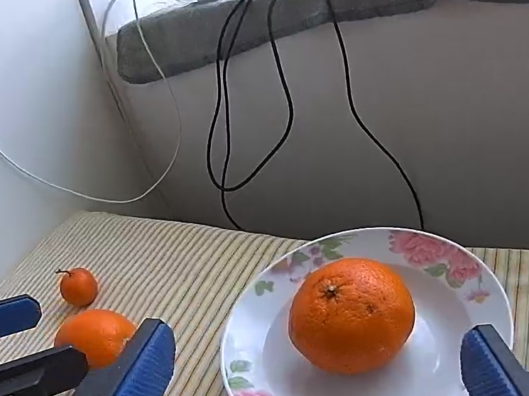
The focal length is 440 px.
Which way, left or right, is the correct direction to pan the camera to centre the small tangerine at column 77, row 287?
left
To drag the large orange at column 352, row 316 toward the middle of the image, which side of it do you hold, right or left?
left
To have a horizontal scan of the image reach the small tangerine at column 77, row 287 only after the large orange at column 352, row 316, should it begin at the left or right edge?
right
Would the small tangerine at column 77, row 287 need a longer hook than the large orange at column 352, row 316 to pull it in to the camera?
yes
